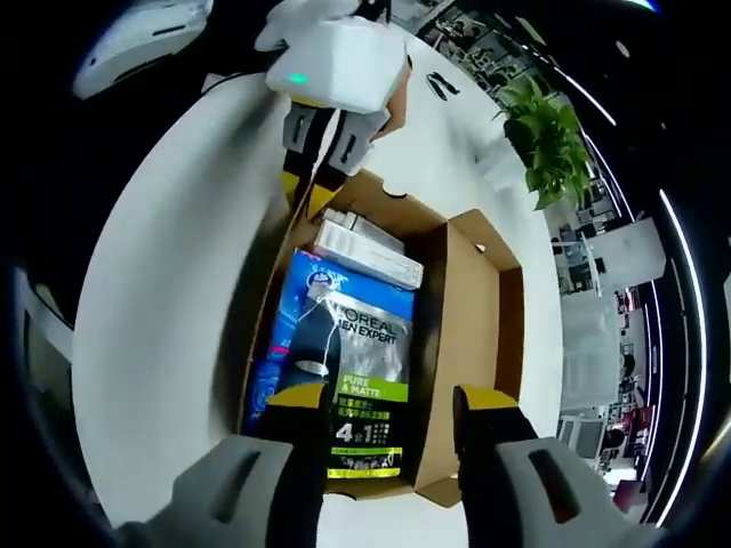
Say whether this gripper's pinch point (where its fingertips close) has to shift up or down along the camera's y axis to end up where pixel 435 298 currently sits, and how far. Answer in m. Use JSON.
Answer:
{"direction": "up", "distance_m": 0.035}

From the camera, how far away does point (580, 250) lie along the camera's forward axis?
107.38 inches

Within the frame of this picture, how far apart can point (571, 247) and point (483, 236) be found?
3.849 m

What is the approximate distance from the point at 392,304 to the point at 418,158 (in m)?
0.335

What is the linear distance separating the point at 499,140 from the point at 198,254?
67.9 centimetres

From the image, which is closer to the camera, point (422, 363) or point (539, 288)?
point (422, 363)

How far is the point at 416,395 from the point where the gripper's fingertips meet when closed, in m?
0.105

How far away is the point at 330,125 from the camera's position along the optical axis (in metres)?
0.323

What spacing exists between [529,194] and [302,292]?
1.025 m

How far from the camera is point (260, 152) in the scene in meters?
0.255

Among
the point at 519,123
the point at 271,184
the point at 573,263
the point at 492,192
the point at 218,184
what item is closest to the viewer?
the point at 218,184

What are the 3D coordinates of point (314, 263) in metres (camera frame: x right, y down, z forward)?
(-0.060, -0.014, 0.209)

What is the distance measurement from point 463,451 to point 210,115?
1.426ft

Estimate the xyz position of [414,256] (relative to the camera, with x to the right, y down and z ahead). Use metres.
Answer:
(0.040, -0.027, 0.296)

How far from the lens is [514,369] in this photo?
11.03 inches

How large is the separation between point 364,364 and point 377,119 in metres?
0.204

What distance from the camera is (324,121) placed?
0.181 metres

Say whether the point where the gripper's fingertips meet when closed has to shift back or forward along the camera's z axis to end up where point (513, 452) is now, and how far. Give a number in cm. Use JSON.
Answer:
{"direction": "back", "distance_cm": 7.6}

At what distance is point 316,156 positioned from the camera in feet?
0.672

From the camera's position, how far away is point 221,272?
0.668 ft

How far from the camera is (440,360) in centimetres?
21.4

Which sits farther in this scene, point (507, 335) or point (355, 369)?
point (507, 335)

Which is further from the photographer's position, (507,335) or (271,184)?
(507,335)

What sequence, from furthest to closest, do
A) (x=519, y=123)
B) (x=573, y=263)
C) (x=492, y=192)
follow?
(x=573, y=263), (x=492, y=192), (x=519, y=123)

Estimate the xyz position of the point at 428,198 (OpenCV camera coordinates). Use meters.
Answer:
(0.084, -0.145, 0.413)

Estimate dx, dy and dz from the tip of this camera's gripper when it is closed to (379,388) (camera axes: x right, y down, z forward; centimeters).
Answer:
(-1.3, 4.4, 7.3)

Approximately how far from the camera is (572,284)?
2829 millimetres
